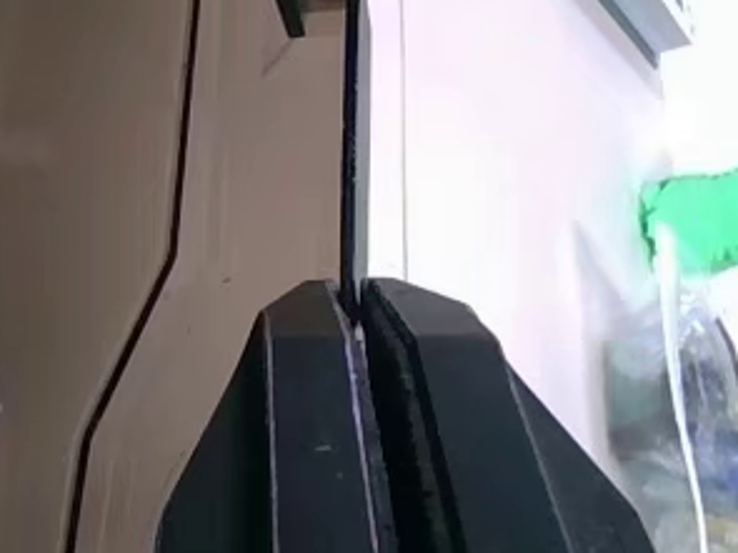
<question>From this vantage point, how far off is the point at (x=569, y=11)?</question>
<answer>about 59.6 cm</answer>
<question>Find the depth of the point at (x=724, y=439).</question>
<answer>about 51.3 cm</answer>
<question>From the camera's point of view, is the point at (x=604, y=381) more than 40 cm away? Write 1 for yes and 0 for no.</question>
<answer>1</answer>
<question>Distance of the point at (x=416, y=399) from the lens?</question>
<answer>about 7.4 cm</answer>
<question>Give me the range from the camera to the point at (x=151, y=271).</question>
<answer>about 12.3 cm</answer>
